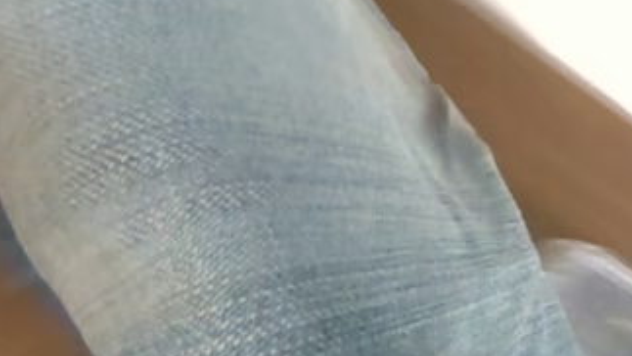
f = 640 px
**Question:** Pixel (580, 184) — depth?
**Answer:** 52.5 cm

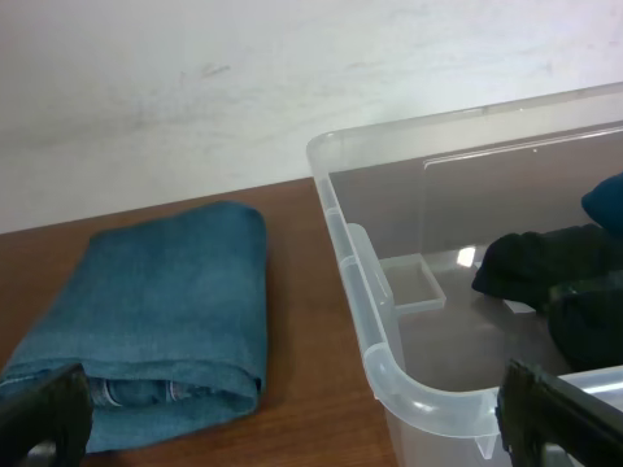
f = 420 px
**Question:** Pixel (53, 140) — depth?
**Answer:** 56.7 cm

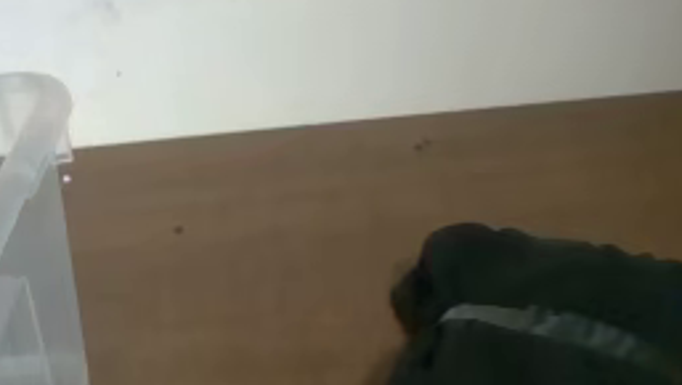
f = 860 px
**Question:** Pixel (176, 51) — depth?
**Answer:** 59.6 cm

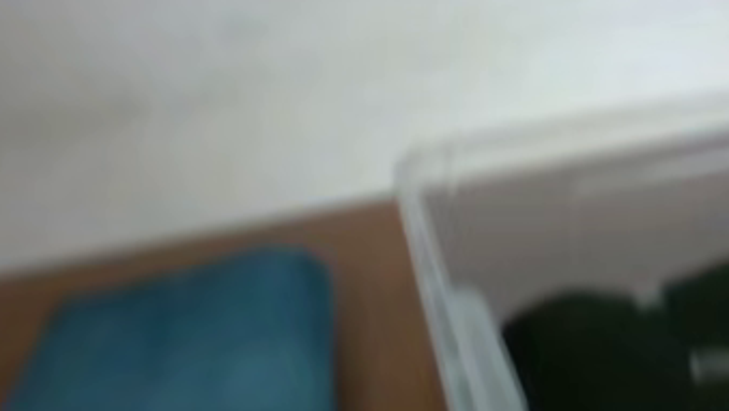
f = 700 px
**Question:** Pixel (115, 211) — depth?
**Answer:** 65.1 cm

